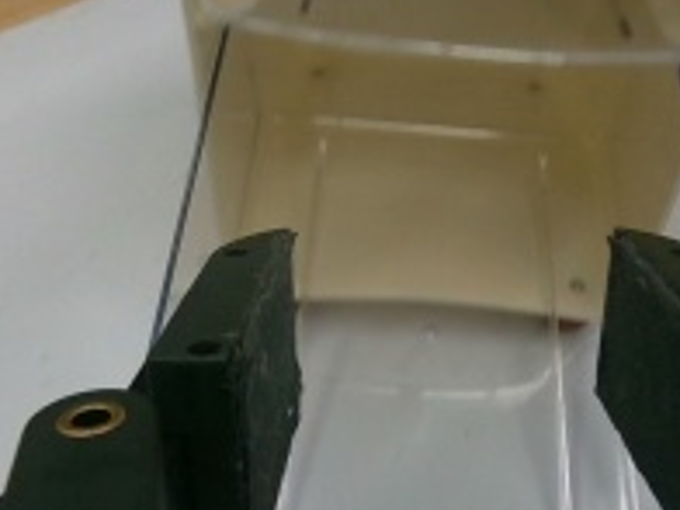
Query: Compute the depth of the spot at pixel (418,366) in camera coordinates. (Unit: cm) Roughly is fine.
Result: 24 cm
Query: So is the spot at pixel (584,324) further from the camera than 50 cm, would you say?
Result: no
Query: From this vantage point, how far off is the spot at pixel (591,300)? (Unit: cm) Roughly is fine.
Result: 23 cm
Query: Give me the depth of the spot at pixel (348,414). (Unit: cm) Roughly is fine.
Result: 22 cm
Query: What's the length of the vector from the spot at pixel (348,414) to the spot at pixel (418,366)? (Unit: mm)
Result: 29 mm
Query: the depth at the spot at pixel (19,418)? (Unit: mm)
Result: 222 mm
